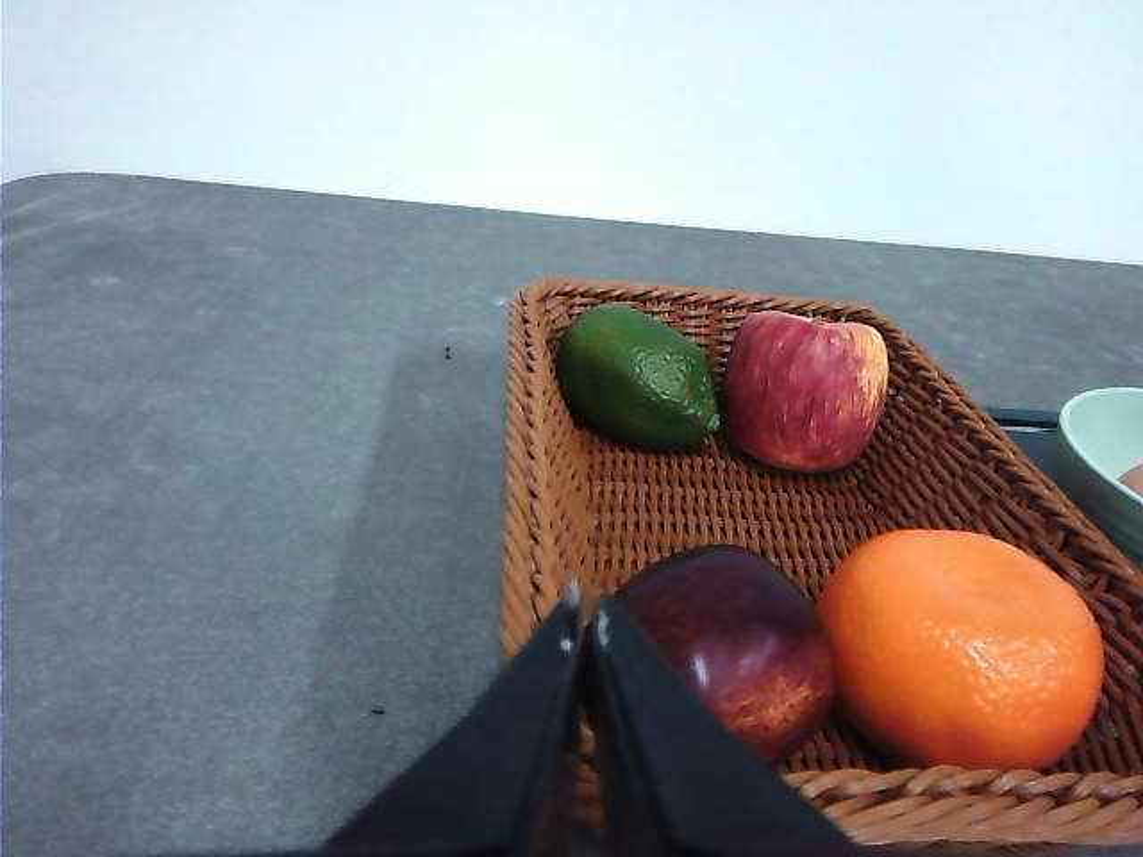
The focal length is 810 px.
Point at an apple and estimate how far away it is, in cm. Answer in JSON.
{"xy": [808, 379], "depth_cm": 33.7}
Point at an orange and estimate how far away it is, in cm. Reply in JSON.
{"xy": [967, 647], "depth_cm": 21.2}
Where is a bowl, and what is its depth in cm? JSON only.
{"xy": [1101, 420], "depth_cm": 37.8}
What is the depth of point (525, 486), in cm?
25.4
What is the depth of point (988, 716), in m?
0.21
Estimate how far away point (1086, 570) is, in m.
0.26
